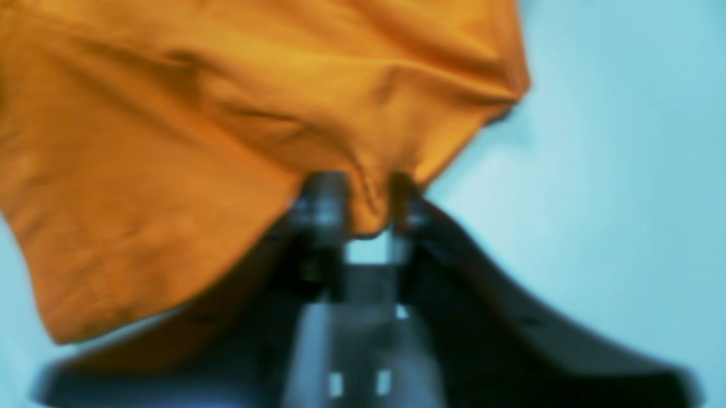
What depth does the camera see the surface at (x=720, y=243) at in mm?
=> About 168 millimetres.
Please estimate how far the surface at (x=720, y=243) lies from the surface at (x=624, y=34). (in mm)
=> About 126 millimetres.
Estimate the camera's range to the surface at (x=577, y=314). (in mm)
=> About 140 millimetres.
